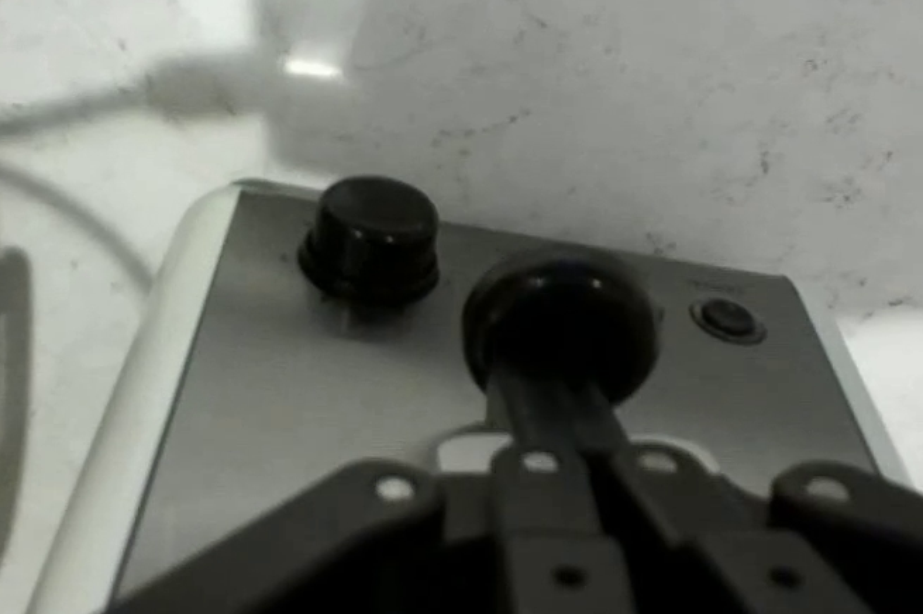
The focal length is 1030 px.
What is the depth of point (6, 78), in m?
0.247
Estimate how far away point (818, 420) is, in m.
0.201
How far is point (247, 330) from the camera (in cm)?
19.6
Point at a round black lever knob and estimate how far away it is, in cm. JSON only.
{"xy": [372, 238], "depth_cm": 20.1}
